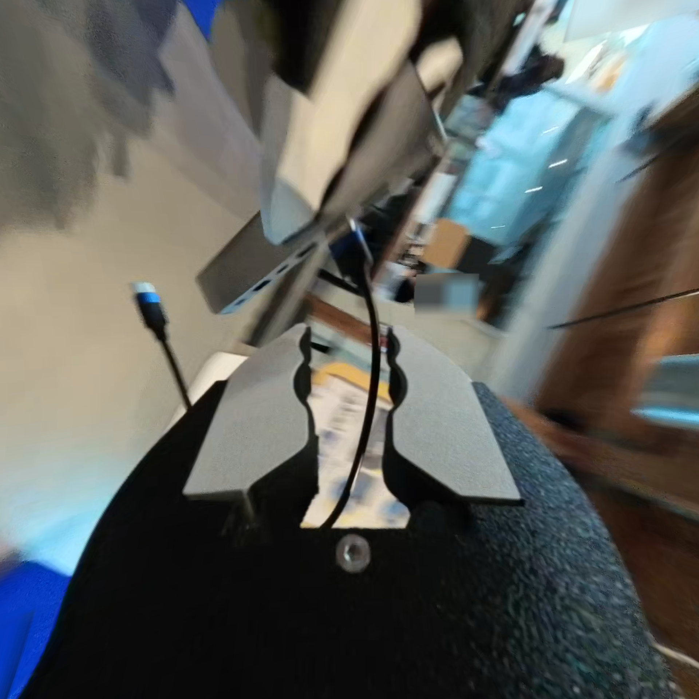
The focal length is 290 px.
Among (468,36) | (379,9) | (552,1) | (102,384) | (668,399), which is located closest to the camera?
(379,9)

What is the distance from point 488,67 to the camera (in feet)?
8.325

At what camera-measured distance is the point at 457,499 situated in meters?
0.062

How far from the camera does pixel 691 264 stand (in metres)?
2.675

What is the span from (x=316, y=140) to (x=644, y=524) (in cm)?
350.2

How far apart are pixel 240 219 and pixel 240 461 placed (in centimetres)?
36.1

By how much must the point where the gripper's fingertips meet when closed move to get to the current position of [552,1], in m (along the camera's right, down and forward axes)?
(1.749, -2.994, 2.388)

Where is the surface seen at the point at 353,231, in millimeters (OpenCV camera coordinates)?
(1, -43, 108)

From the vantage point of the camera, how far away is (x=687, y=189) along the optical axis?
372.4cm

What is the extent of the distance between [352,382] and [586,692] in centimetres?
51.7

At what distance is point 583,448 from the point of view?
8.285 ft

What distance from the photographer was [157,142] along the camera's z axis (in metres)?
0.222

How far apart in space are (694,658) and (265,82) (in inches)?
126.93

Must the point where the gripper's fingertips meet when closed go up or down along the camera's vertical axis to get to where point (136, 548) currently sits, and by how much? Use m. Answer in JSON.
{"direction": "down", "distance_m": 0.046}

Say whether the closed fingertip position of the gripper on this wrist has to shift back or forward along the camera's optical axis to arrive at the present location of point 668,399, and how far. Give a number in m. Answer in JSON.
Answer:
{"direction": "forward", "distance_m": 1.664}

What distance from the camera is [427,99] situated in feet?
0.281

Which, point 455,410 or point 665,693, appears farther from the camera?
point 455,410

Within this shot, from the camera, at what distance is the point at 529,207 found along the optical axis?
424.8 centimetres

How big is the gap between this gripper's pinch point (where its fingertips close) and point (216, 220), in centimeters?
26.6

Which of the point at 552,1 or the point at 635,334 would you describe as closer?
the point at 552,1

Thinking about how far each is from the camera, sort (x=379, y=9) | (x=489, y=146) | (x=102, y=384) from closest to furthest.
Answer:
(x=379, y=9) < (x=102, y=384) < (x=489, y=146)

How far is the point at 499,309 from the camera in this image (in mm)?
4139

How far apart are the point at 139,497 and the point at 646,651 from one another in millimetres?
90

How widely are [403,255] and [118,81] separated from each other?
82.25 inches

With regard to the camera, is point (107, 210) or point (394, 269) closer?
point (107, 210)

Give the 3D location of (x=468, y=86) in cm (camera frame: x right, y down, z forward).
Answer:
(4.9, -10.7, 12.0)

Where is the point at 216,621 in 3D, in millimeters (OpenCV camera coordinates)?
(-19, 39, 42)
